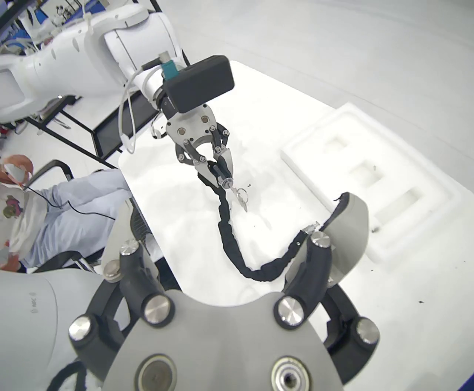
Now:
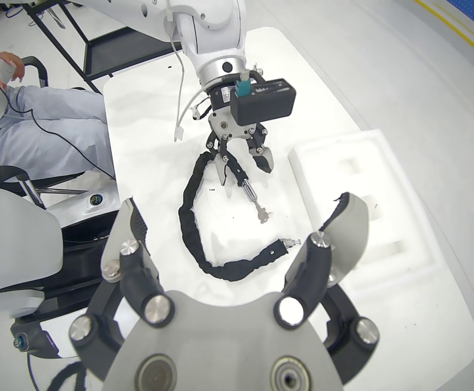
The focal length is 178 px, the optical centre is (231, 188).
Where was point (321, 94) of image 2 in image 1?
[290, 95]
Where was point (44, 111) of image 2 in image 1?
[78, 198]
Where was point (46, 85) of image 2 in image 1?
[71, 178]
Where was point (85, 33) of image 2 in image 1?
[87, 125]
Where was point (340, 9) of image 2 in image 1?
[284, 12]
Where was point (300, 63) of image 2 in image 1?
[263, 79]
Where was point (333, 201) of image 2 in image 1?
[333, 179]
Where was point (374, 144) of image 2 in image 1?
[351, 116]
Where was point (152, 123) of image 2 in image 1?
[164, 175]
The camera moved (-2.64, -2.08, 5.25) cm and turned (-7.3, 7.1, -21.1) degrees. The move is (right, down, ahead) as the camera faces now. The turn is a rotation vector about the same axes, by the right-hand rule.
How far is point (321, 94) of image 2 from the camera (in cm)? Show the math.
Match in image 1: (290, 95)
Lens distortion: too large to triangulate
Depth ~ 46.0 cm
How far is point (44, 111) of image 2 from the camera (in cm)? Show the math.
Match in image 1: (78, 198)
Lens distortion: too large to triangulate
Depth ~ 58.3 cm
